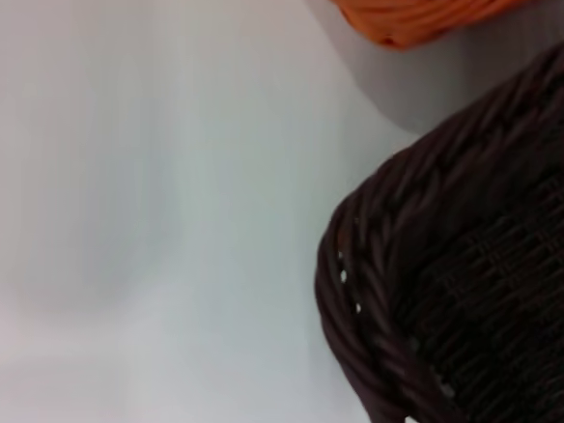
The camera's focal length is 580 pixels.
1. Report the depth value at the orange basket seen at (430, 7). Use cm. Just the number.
15.8
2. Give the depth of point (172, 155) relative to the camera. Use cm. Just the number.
24.7
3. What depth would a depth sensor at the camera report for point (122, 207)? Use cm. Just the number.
24.4
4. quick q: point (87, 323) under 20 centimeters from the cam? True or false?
false
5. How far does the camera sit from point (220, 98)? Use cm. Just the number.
25.0
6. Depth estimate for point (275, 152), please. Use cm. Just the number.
24.8
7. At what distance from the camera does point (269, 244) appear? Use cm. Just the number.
24.3
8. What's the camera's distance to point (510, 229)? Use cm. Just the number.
23.3
